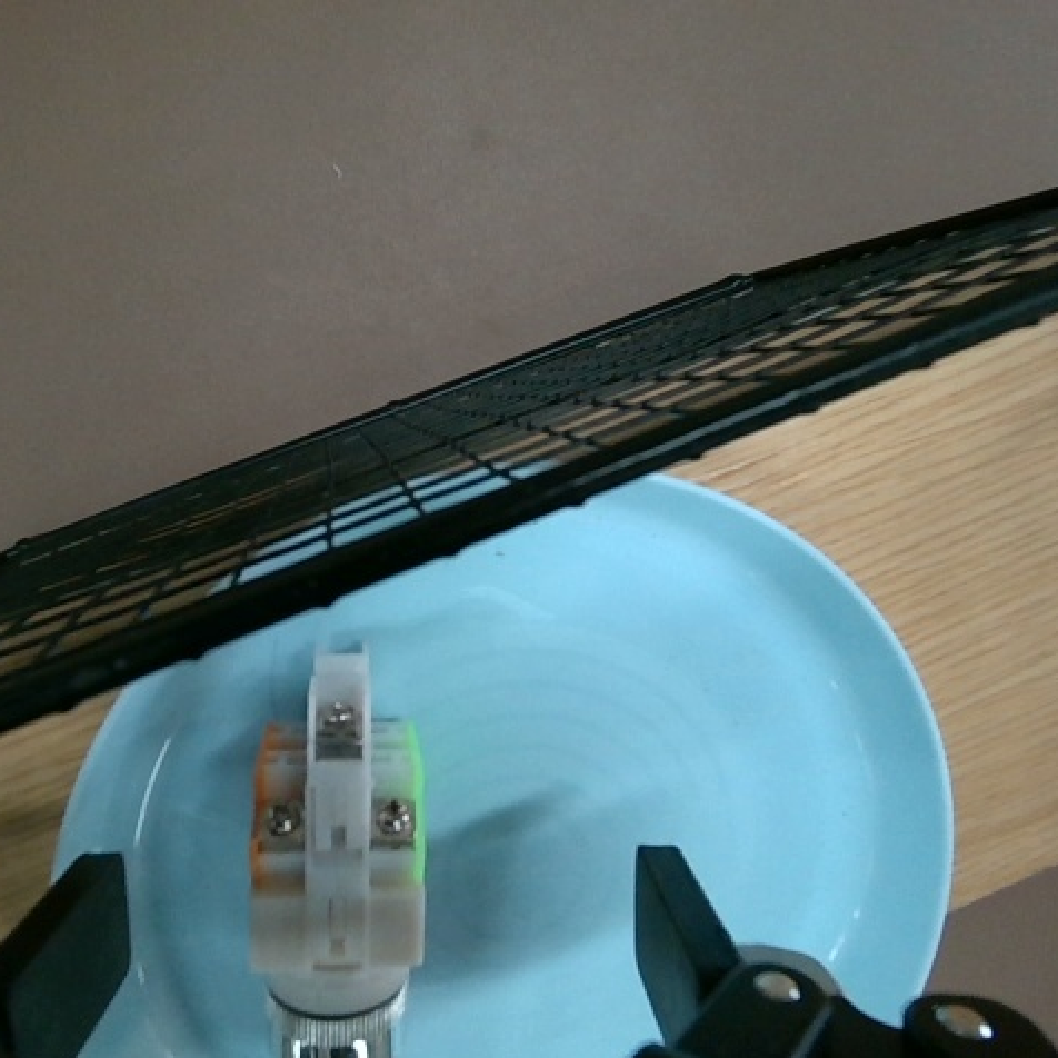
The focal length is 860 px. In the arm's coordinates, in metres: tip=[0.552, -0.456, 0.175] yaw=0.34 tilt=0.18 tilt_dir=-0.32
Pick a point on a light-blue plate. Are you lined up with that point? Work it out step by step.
Light-blue plate: at (647, 667)
Going straight down, the gripper lands at: (386, 868)
Error right in the picture ~ 0.059 m
Error up in the picture ~ 0.030 m
Picture right, in the arm's axes = (cos(yaw), sin(yaw)) = (cos(0.34), sin(0.34)) = (0.943, 0.333)
Picture up, in the arm's axes = (-sin(yaw), cos(yaw)) = (-0.333, 0.943)
Move = error right * picture right + error up * picture up = 0.059 * (0.943, 0.333) + 0.030 * (-0.333, 0.943) = (0.046, 0.048) m
Target = tip + move = (0.552, -0.456) + (0.046, 0.048) = (0.598, -0.408) m
Distance to move = sqrt(0.046**2 + 0.048**2) = 0.066 m
Lined up (within 0.02 m)? 0.066 >= 0.02, so no
